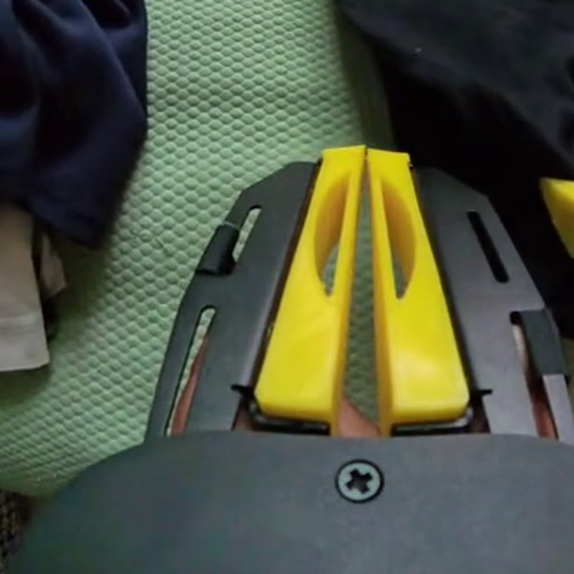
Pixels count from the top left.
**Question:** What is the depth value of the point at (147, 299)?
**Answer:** About 211 mm

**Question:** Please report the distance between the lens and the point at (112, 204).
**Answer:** About 195 mm

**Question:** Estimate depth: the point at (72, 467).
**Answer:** About 216 mm

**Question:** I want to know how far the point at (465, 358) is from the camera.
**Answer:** About 71 mm

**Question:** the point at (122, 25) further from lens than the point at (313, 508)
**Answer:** Yes

